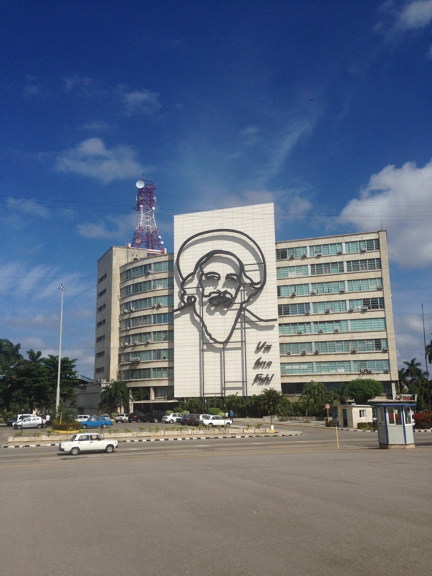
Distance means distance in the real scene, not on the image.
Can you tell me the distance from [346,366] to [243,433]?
118 ft

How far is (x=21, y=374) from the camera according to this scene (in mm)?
70062

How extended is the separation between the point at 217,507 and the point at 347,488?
461cm

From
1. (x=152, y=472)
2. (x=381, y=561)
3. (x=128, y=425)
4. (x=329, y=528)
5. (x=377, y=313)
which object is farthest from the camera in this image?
(x=377, y=313)

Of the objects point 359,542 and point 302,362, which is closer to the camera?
point 359,542

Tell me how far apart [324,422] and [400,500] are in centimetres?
4871

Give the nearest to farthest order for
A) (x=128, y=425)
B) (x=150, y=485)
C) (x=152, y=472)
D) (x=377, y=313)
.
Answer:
(x=150, y=485), (x=152, y=472), (x=128, y=425), (x=377, y=313)

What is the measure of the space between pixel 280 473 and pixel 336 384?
202 ft

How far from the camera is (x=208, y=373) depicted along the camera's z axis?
259 feet

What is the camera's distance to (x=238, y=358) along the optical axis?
77938 mm

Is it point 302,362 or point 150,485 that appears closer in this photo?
point 150,485

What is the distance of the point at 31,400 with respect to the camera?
70812 mm

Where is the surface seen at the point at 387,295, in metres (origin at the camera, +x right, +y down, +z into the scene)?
(26.42, 1.19, 75.19)

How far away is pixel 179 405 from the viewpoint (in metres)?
79.8

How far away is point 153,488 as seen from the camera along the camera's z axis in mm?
15531

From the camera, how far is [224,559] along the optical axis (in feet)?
27.4

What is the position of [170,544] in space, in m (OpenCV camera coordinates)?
(-0.86, 4.85, 9.23)

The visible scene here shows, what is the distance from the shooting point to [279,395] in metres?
72.2

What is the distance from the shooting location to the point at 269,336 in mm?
77500

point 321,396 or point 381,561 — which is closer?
point 381,561

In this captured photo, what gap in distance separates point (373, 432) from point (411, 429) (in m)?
16.9

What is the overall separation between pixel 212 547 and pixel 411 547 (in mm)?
3575

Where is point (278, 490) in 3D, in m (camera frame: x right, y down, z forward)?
(1.88, 6.11, 14.77)
